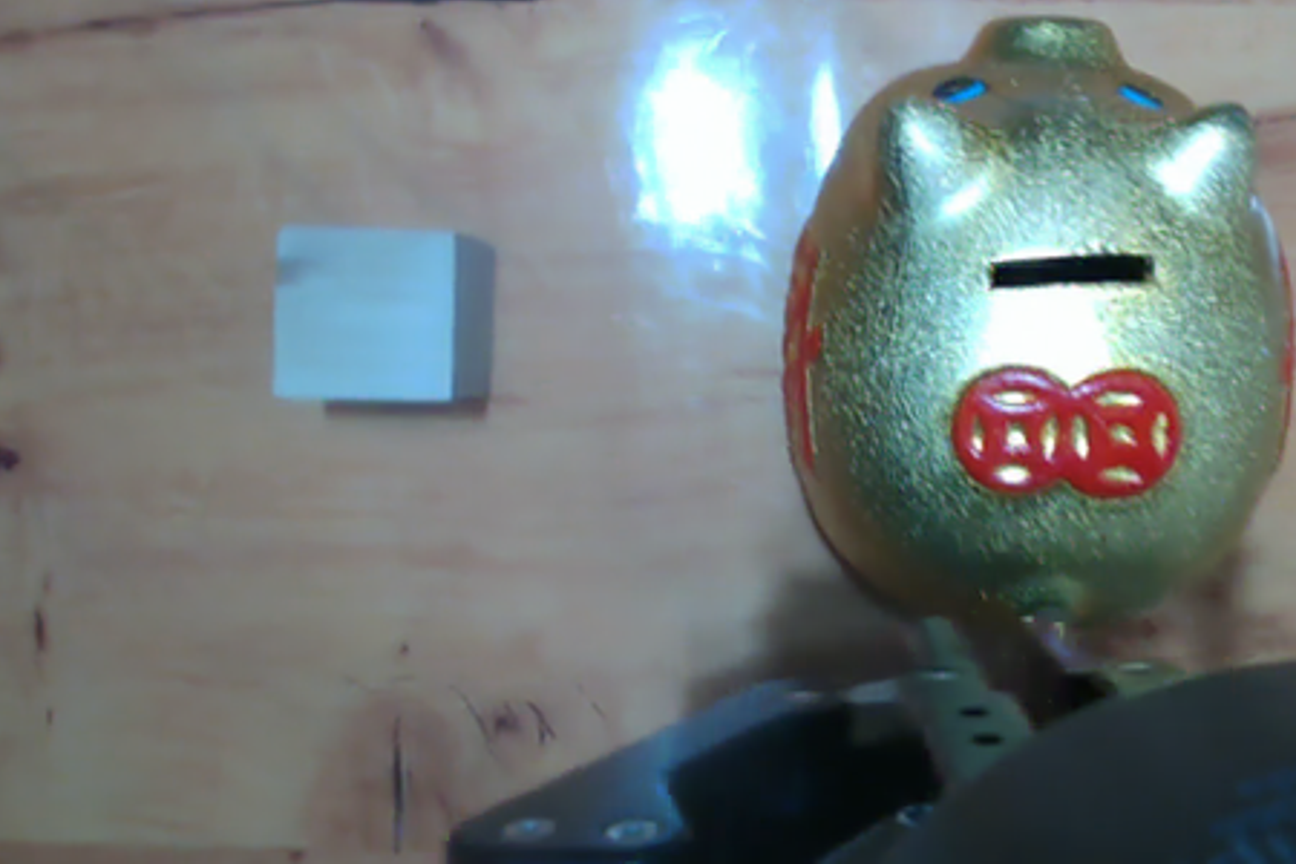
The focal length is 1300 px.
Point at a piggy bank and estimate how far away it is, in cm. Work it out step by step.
Position in the image: (1041, 358)
Opposite edges: (787, 319), (1288, 319)
Span in pixels = 1288 - 787 = 501 px
True span ≈ 12.3 cm
Depth = focal length · true span / span in pixels = 1300 · 12.3 / 501 = 31.9 cm
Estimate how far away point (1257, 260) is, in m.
0.310
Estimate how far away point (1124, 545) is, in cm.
30.3
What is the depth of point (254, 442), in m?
0.420
